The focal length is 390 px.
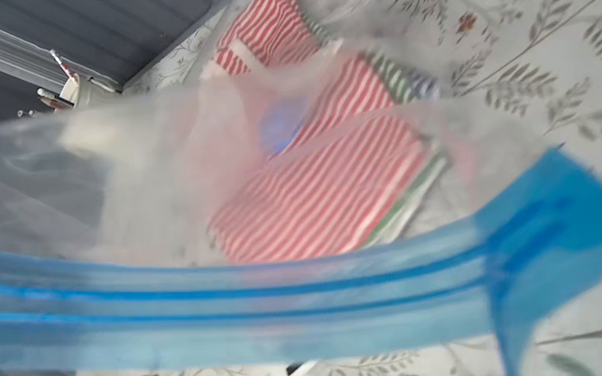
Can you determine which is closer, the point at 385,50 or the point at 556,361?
the point at 556,361

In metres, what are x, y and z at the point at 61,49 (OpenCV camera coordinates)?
(-0.416, -0.226, 0.654)

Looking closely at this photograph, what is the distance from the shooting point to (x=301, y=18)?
370 millimetres

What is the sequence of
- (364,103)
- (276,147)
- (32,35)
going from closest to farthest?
(364,103) → (276,147) → (32,35)

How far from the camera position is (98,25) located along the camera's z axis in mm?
603

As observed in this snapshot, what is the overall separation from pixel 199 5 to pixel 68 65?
0.30m

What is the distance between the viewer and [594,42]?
22.3cm

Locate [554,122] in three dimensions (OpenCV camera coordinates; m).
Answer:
(0.144, -0.035, 0.229)

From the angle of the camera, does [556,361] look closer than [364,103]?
Yes

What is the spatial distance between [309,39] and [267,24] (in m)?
0.06

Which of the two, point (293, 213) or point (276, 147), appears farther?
point (276, 147)

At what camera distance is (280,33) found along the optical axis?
37.5cm

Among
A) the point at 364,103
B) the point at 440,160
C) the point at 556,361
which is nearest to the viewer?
the point at 556,361

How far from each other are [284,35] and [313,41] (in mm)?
37

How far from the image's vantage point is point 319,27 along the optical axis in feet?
1.19

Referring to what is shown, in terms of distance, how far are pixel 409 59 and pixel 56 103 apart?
46.0 centimetres

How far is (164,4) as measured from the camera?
563 mm

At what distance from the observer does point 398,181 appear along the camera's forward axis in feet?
0.88

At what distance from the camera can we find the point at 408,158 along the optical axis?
0.27m

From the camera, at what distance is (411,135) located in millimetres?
269

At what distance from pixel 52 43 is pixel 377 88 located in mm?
617

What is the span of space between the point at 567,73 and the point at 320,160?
161 mm

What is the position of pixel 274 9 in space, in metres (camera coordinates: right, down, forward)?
(-0.028, -0.168, 0.386)
